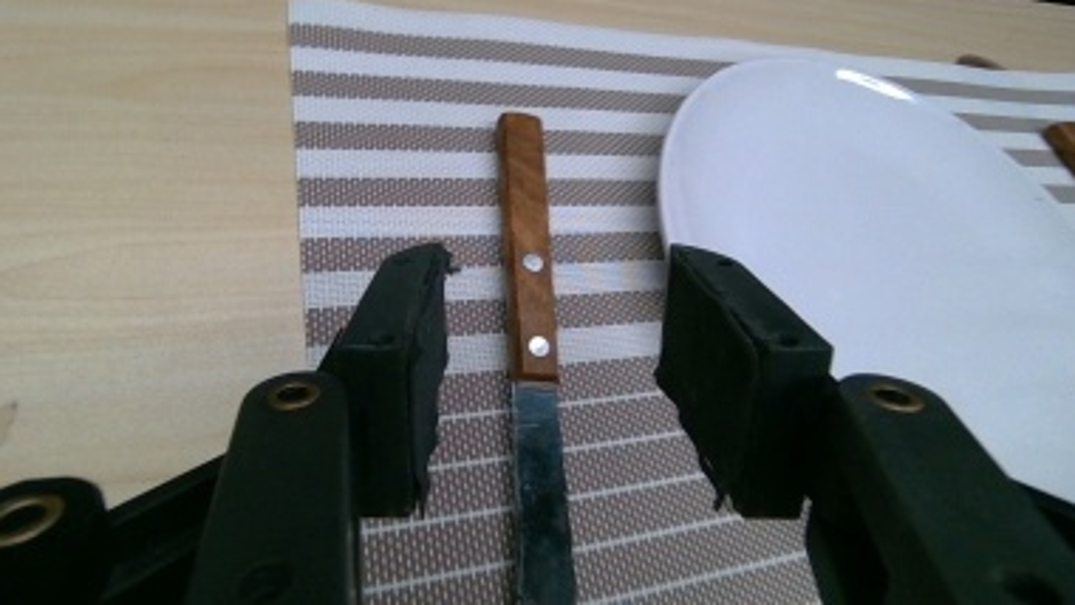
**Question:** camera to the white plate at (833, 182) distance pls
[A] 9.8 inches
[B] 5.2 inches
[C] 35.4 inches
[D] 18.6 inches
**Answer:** [A]

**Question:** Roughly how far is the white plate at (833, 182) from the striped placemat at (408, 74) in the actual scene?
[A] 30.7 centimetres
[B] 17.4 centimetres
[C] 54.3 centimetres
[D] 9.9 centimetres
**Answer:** [B]

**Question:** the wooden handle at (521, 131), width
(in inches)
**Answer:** 0.6 inches

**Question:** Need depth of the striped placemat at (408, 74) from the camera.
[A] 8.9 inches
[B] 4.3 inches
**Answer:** [A]

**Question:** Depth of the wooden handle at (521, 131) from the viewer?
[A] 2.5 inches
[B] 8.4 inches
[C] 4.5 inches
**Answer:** [B]

